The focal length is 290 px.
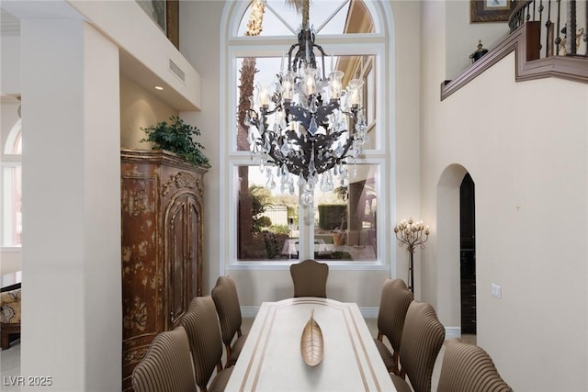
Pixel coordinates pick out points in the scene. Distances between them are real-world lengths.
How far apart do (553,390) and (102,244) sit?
11.4ft

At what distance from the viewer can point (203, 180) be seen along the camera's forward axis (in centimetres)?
470

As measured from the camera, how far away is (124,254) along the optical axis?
2.88 meters

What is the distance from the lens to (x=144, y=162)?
2959 mm

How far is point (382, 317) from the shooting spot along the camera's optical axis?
288cm

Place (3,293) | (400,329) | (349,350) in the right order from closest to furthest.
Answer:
(349,350), (400,329), (3,293)

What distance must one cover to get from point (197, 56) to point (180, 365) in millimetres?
4563

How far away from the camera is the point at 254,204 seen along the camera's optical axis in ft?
16.1

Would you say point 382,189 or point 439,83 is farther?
point 382,189

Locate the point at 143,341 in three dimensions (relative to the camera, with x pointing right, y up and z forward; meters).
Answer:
(-1.50, -1.45, 2.94)

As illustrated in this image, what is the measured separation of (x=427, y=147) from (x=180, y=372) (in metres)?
4.14

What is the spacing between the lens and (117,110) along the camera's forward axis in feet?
8.67

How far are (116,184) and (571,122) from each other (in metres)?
3.45

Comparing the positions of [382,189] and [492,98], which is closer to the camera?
[492,98]

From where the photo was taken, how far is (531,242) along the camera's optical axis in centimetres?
225

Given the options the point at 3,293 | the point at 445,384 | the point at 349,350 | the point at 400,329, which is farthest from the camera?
the point at 3,293

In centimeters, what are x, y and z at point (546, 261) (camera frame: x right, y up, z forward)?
(179, -46, 209)

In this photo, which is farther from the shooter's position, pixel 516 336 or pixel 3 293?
pixel 3 293

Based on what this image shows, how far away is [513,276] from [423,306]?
0.98 m

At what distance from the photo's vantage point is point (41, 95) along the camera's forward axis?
222cm

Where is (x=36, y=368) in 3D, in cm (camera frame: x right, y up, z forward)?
(-192, -128, 218)

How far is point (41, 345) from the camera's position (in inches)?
86.0

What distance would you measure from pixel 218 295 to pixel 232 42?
4.00 meters
